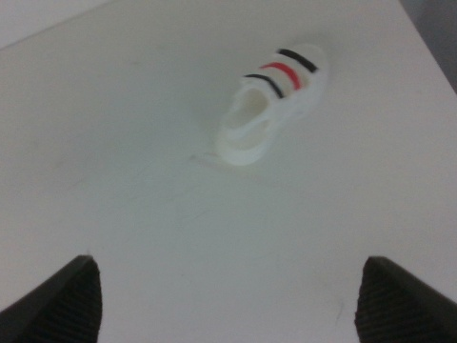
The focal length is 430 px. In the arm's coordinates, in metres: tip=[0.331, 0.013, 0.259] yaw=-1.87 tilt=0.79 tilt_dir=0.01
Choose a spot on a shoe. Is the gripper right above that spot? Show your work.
Shoe: pixel (273, 101)
Where the gripper would land: (307, 328)
Offset right in the image ≈ -0.008 m
Offset up in the image ≈ 0.169 m
Image right, in the arm's axes = (cos(yaw), sin(yaw)) = (cos(-1.87), sin(-1.87)) = (-0.295, -0.956)
Image up, in the arm's axes = (-sin(yaw), cos(yaw)) = (0.956, -0.295)
Move = offset right × image right + offset up × image up = -0.008 × (-0.295, -0.956) + 0.169 × (0.956, -0.295) = (0.164, -0.042) m
New position = tip + move = (0.331, 0.013) + (0.164, -0.042) = (0.495, -0.029) m
Distance to move = √(0.164² + (-0.042)²) = 0.169 m
Lined up (within 0.02 m)? 0.169 ≥ 0.02, so no
